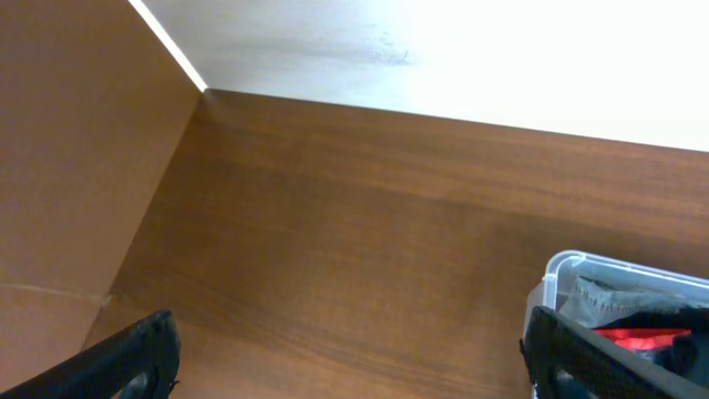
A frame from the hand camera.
Prompt: How far away does point column 36, row 336 sit from the point where this was shot?
A) 49.1 cm
B) 74.8 cm
C) 114.0 cm
Response: A)

Prompt: Could you check which is nearer to the camera, point column 685, row 176 or point column 86, row 376?
A) point column 685, row 176
B) point column 86, row 376
Response: B)

Prompt: What's the 3D distance point column 619, row 379 to point column 232, row 92?
A) 148.2 cm
B) 75.5 cm
Response: B)

Prompt: How far away does point column 40, row 362 sit from the point where this was shot?
A) 139.9 cm
B) 50.4 cm
C) 84.0 cm
Response: B)

